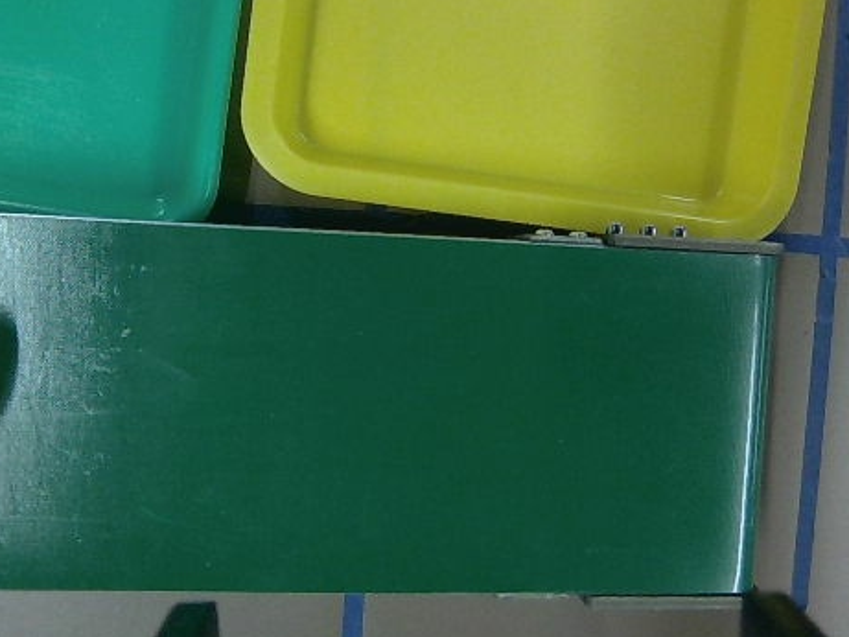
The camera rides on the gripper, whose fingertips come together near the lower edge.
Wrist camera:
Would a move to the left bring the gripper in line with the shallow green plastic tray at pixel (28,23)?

Yes.

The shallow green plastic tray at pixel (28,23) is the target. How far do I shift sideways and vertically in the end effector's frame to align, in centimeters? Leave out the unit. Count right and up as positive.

-19, 16

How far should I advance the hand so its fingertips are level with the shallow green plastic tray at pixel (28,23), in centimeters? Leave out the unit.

25

